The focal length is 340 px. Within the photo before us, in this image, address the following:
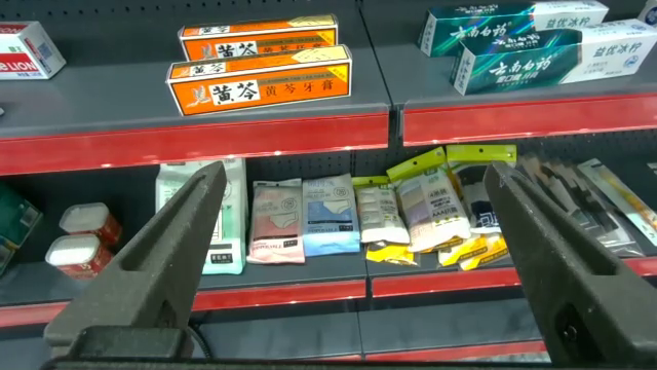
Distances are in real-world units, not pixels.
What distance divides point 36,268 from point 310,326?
67.4 cm

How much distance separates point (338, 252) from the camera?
0.706 meters

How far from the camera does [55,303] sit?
0.676 metres

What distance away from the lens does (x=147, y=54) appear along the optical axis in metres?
0.463

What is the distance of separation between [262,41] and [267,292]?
47.7cm

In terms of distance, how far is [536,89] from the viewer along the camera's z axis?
377mm

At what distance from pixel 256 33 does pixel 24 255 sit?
758mm

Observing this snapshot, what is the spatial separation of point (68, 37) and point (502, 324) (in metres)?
1.202

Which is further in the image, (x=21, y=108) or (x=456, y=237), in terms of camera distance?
(x=456, y=237)

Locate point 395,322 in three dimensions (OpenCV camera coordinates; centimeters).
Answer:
(20.6, 40.4, 99.7)

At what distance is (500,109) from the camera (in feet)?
1.205

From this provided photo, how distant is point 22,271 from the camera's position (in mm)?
728

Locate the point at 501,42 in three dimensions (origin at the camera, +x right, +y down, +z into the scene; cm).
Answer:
(18.6, -15.0, 35.7)

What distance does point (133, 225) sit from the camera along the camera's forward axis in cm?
77.9

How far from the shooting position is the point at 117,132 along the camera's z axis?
1.173ft

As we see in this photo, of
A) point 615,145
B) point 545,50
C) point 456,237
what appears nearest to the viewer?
point 545,50

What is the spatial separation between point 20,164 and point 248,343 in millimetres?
765

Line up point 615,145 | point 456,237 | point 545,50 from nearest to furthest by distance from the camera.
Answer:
point 545,50
point 456,237
point 615,145

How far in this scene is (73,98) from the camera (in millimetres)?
395

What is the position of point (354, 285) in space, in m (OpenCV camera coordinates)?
(0.057, 0.200, 0.677)

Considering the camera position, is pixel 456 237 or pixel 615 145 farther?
pixel 615 145

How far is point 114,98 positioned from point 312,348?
2.693ft

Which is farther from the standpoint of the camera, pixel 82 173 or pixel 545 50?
pixel 82 173
